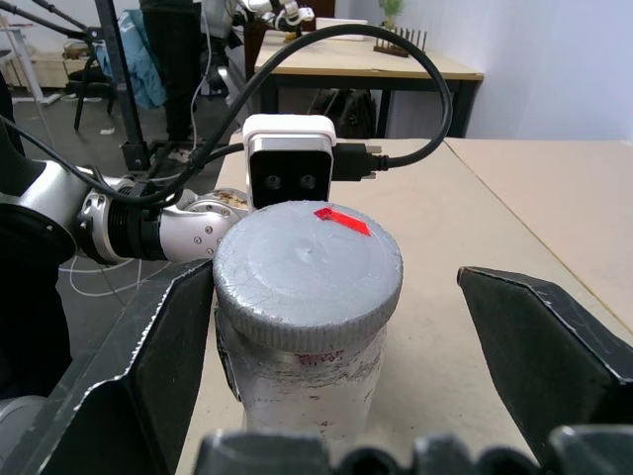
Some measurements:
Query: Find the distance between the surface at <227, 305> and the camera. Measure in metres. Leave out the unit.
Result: 0.08
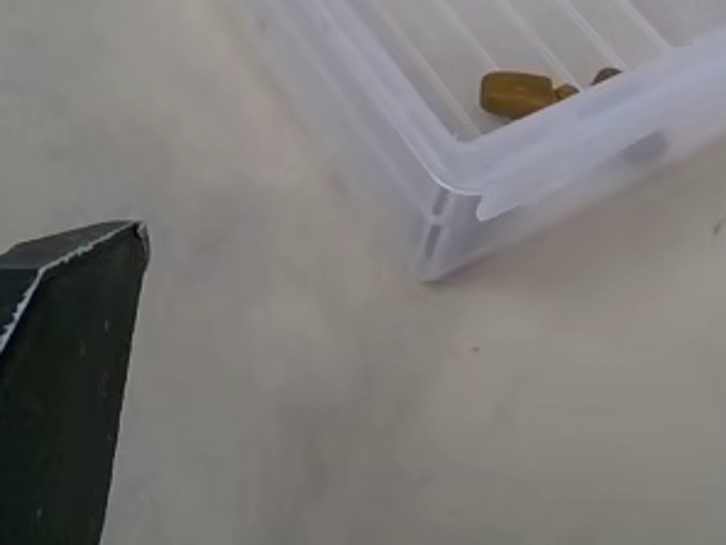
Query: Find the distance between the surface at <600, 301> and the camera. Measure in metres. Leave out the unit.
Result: 0.16
